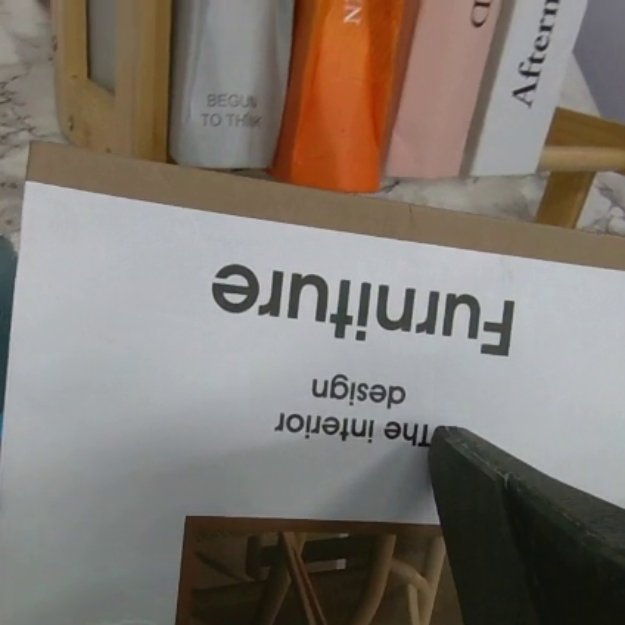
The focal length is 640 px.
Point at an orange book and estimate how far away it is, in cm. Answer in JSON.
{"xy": [354, 33], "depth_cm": 21.3}
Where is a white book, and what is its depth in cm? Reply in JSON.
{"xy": [493, 154], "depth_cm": 28.5}
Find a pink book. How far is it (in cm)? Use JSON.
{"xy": [454, 30], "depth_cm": 23.9}
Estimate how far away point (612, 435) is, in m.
0.154
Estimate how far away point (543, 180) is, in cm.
51.8
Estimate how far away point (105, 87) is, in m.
0.307
